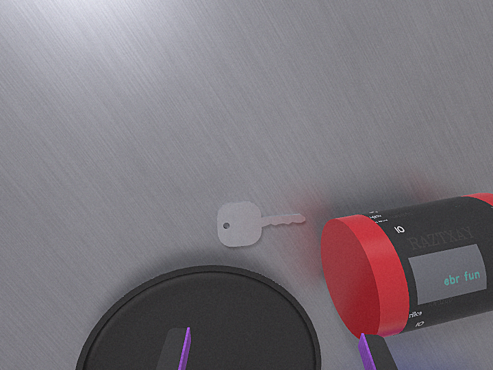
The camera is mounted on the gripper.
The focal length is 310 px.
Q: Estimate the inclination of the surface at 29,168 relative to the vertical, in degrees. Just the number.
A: 90
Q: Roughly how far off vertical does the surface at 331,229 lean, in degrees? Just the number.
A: 0
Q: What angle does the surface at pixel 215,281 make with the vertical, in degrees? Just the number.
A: 70
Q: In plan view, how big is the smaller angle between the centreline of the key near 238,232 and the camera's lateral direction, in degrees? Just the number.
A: 2
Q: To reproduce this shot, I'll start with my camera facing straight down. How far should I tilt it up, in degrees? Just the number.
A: 13
